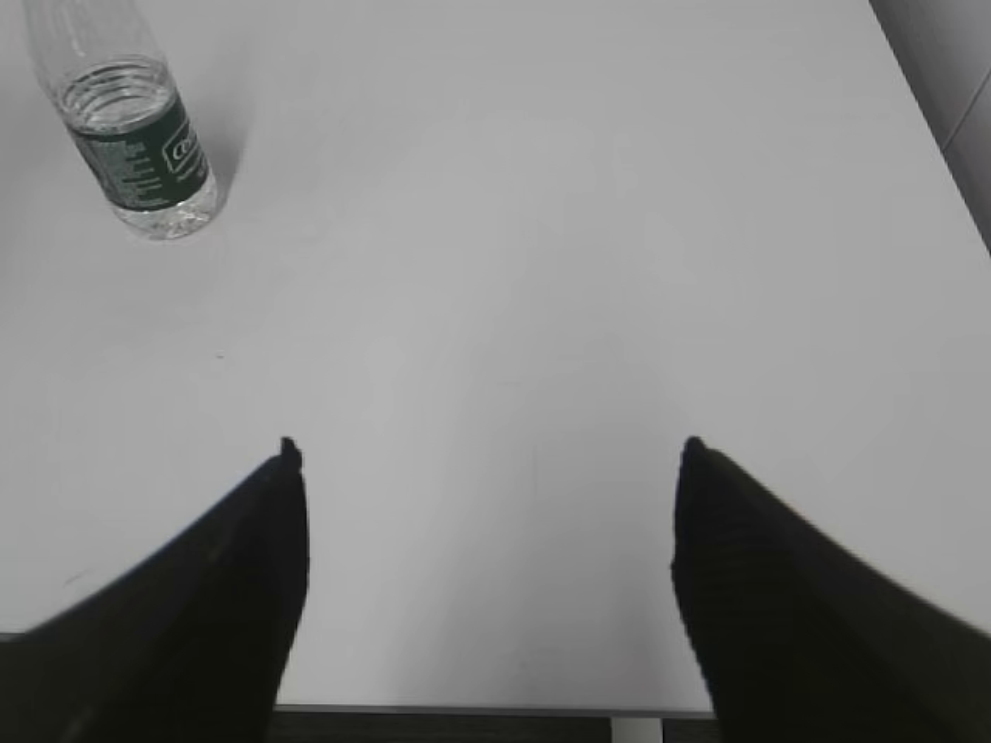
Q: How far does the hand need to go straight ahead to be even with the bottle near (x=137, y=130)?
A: 0.299 metres
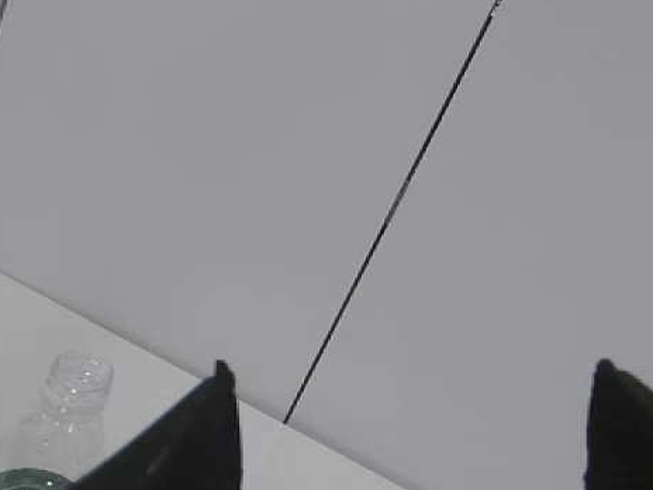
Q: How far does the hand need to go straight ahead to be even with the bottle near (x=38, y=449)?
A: 0.193 metres
